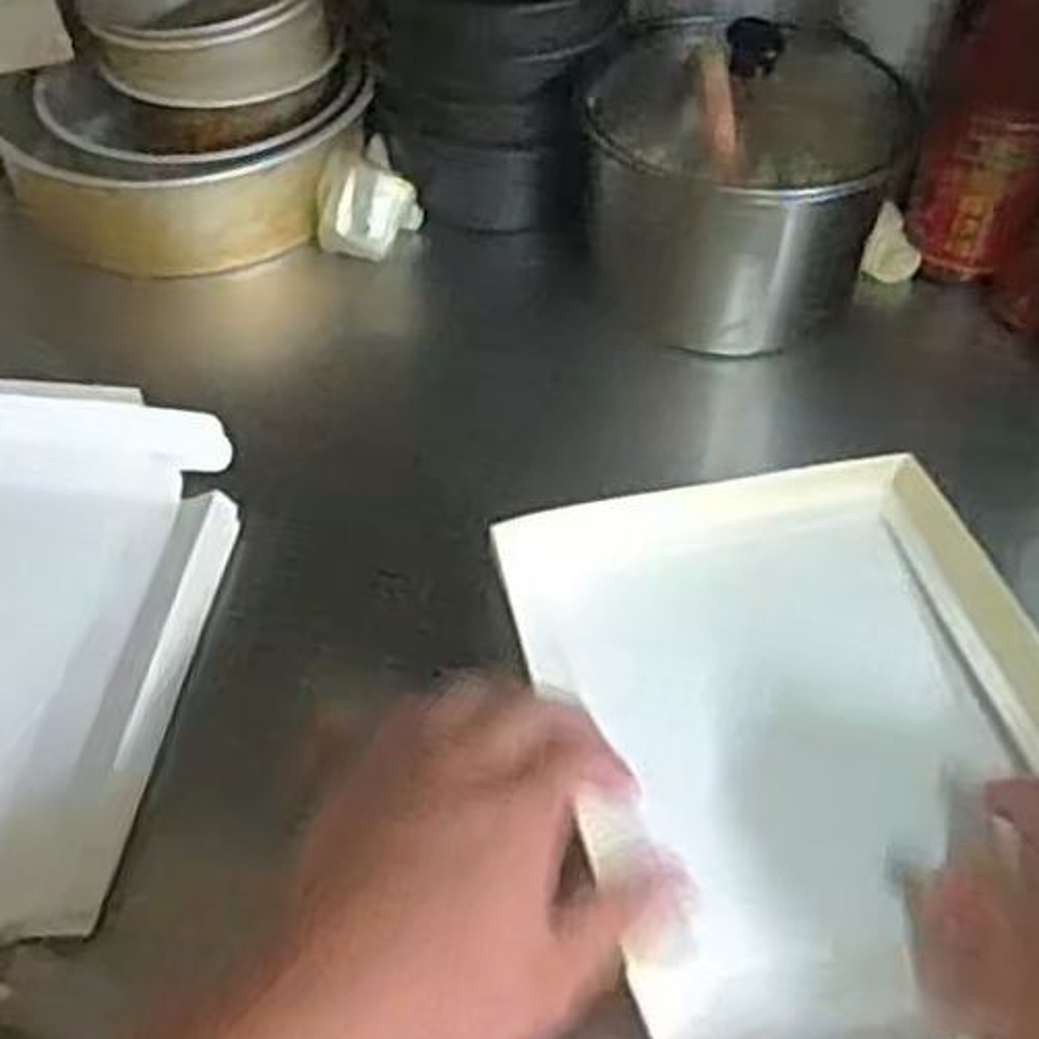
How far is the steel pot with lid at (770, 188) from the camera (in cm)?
76.8
